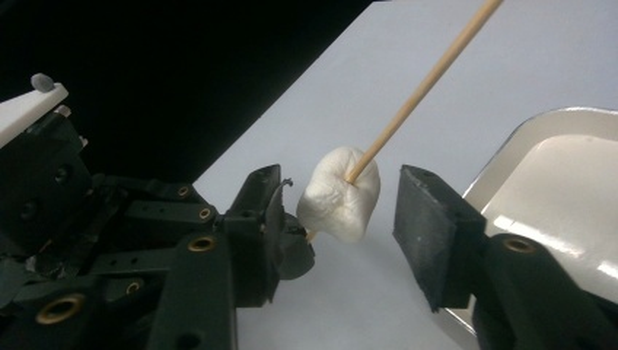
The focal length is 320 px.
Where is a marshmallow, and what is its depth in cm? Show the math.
Location: (335, 207)
Endpoints: (311, 181), (375, 205)
Span in pixels = sqrt((375 - 311)^2 + (205 - 181)^2) = 68 px
Physical span ≈ 2.5 cm
Depth = focal length * physical span / span in pixels = 320 * 2.5 / 68 = 11.8 cm
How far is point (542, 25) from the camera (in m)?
0.274
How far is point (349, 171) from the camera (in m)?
0.118
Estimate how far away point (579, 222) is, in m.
0.174
